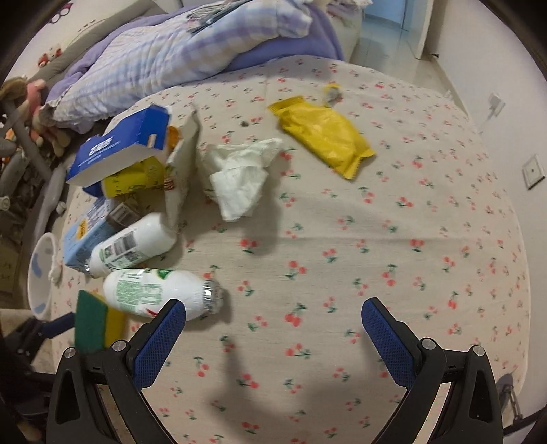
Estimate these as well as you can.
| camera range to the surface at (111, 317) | 5.6 inches |
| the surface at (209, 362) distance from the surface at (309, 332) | 3.3 inches |
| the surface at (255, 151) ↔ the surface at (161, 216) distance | 3.7 inches |
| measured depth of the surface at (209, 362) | 5.7 inches |
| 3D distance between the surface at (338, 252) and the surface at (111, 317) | 8.5 inches |
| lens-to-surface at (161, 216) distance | 6.3 inches |
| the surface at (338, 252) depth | 6.6 inches |
